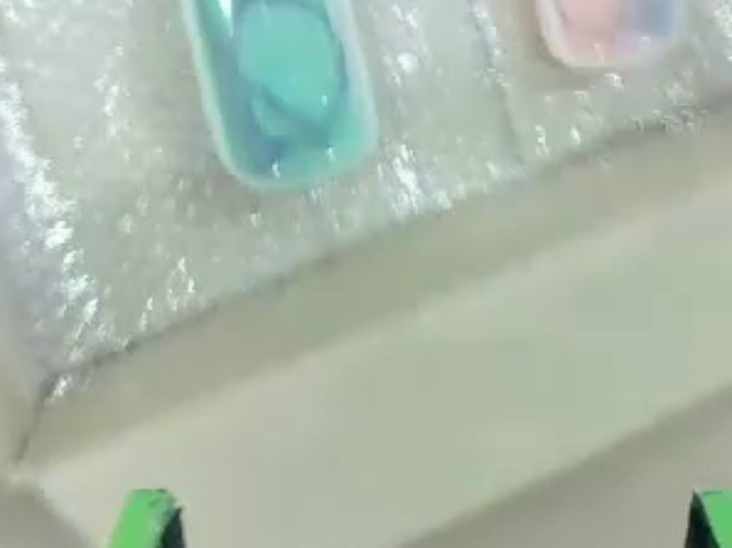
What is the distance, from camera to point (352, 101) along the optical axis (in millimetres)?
342

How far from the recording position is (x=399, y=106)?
1.154 ft

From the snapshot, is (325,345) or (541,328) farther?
(541,328)

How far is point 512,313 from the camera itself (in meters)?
0.294

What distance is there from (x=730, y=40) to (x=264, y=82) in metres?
0.200

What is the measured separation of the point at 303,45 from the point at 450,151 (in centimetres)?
7.5

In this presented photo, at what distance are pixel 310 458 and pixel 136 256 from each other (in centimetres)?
10.6

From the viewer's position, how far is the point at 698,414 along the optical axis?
0.420 metres

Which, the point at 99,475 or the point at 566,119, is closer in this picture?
the point at 99,475

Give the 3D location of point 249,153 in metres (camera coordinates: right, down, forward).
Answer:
(-0.044, -0.045, 0.328)

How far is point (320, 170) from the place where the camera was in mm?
344

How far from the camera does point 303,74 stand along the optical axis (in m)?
0.328

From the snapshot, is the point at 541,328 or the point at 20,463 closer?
the point at 20,463

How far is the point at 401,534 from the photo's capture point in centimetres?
36.3

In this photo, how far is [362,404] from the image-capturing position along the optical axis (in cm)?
29.7

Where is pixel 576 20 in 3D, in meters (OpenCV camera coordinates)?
(0.083, -0.103, 0.343)

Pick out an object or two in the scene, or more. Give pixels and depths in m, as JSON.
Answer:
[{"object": "box", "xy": [521, 350], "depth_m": 0.309}]

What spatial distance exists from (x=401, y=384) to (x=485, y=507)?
0.138 metres
